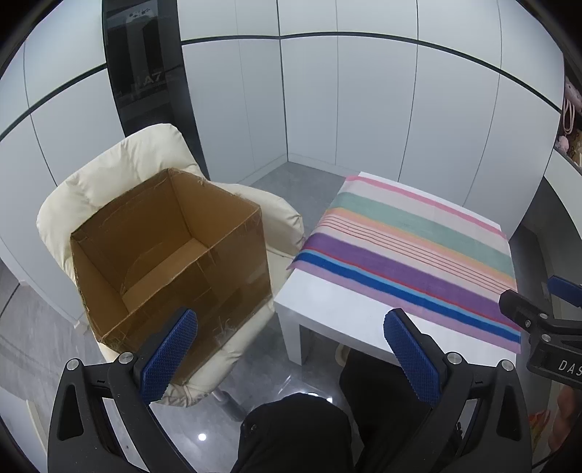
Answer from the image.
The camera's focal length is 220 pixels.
**Question:** depth from camera for the empty brown cardboard box near (171, 251)
**Answer:** Approx. 20.8 inches.

**Question:** Of the cream padded chair near (120, 171) and the white table near (338, 309), which has the smaller depth?
**Answer:** The white table.

**Question:** Tell me whether pixel (297, 151) is closer to the camera than the striped cloth near (407, 247).
**Answer:** No.

**Question:** Could you tell me how far apart pixel (297, 151) and the cream padded chair near (120, 171) really are?
**Answer:** Approx. 55.1 inches.

**Question:** Can you tell me which is farther away, pixel (294, 330) or pixel (206, 130)?
**Answer:** Pixel (206, 130).

**Question:** What depth would a depth sensor at the camera report for pixel (214, 194)?
**Answer:** Approx. 14.2 inches.

**Question:** how far between pixel (386, 72) and the white table near (338, 309)
**Answer:** Approx. 49.6 inches.

